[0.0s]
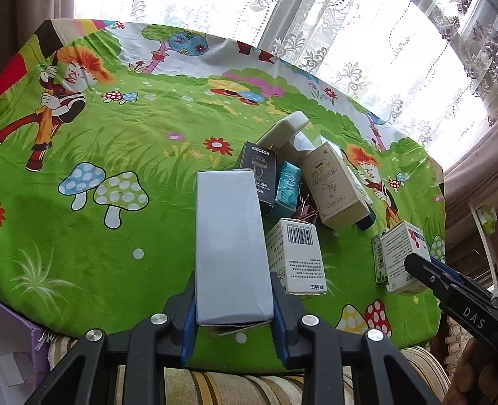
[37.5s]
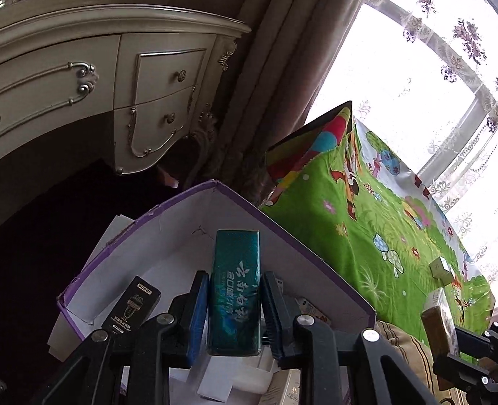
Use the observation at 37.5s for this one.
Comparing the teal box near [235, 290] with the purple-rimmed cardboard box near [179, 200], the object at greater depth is the purple-rimmed cardboard box.
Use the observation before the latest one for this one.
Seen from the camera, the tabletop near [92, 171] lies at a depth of 194 mm.
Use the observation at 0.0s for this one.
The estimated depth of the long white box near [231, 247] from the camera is 105 mm.
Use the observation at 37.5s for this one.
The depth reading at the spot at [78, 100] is 254 mm.
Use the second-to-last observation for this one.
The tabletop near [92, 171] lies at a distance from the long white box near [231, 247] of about 190 mm.
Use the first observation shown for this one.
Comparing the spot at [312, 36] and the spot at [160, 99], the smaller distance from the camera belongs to the spot at [160, 99].
